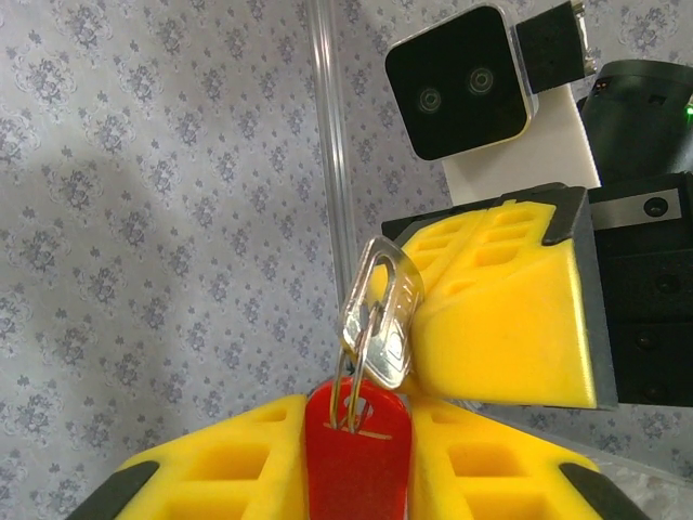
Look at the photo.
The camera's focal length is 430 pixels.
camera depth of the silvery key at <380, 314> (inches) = 3
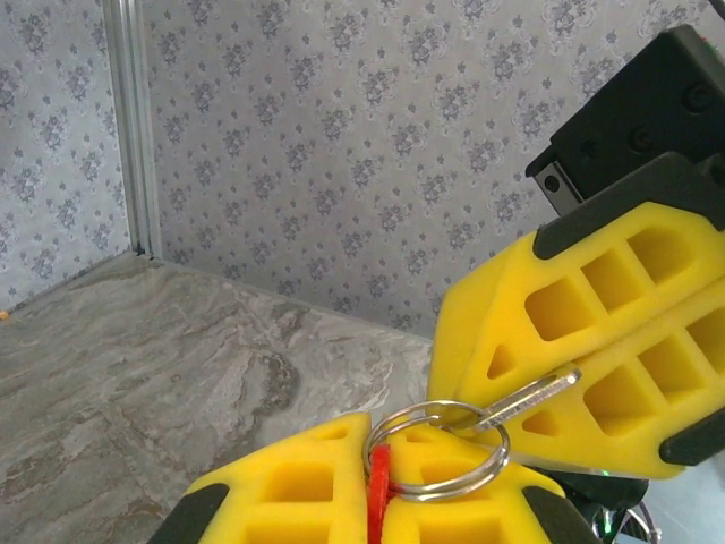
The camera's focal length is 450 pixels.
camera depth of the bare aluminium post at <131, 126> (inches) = 30
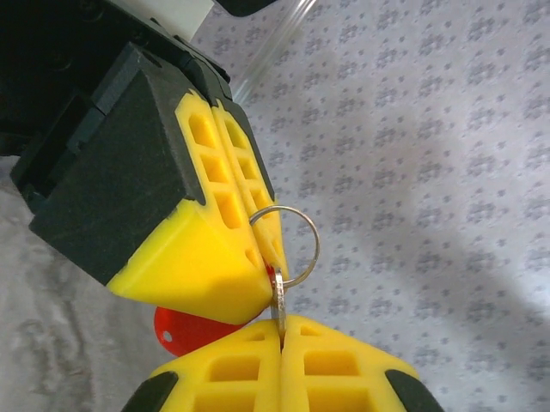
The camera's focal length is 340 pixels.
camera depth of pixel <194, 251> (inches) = 3
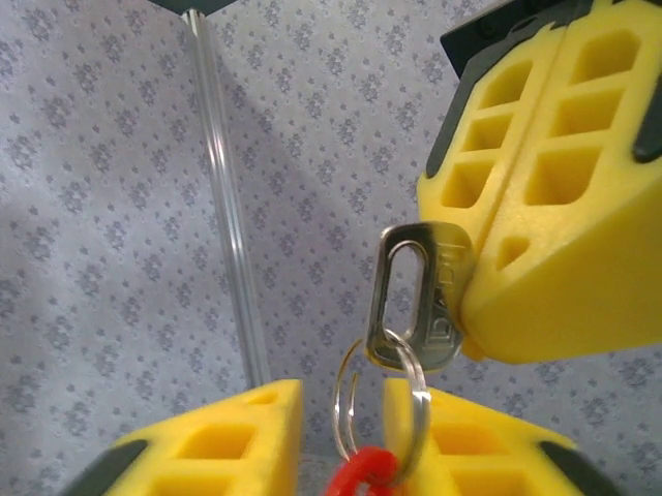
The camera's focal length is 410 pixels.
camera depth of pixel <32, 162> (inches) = 23
